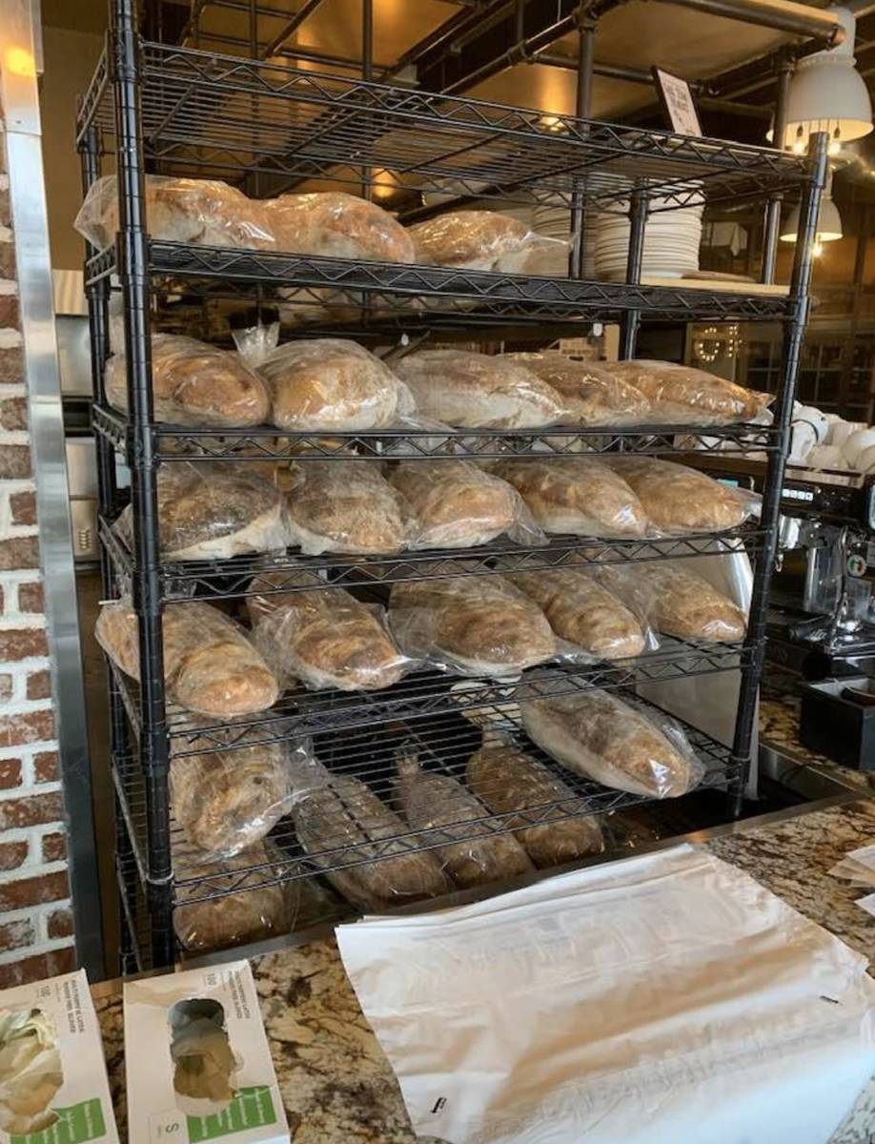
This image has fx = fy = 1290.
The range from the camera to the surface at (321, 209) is 2.0 m.
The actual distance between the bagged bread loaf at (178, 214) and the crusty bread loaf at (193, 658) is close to 0.7 m.
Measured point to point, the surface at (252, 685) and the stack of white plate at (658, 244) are 1.5 m apart.
